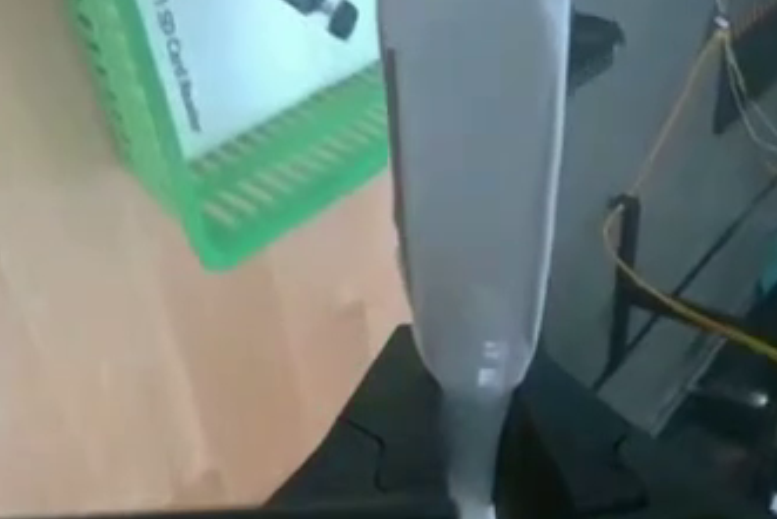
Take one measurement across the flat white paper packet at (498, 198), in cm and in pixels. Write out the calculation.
True size ≈ 1.5 cm
Edges: (395, 198), (555, 198)
Apparent size = 555 - 395 = 160 px
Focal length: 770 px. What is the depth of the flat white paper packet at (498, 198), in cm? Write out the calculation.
Depth = focal length × true size / apparent size = 770 × 1.5 / 160 = 7.2 cm
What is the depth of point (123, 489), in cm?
28.2
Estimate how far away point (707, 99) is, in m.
2.96
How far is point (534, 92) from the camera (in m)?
0.07
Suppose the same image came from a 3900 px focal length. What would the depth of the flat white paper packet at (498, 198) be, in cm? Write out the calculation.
Depth = focal length × true size / apparent size = 3900 × 1.5 / 160 = 36.6 cm
